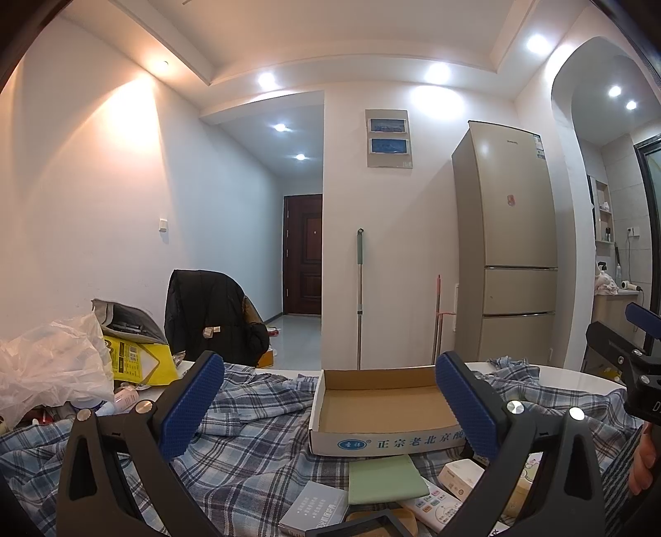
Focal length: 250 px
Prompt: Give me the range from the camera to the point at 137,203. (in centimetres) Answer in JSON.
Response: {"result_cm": 139.6}

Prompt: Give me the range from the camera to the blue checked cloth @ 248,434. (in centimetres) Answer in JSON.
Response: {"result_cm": 28.6}

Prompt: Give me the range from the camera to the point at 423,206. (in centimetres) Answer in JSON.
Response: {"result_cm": 161.9}

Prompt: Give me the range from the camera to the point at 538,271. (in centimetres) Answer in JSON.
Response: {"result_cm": 104.1}

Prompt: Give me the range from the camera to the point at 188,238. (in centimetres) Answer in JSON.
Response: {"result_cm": 205.5}

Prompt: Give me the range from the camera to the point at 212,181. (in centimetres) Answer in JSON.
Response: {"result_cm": 233.0}

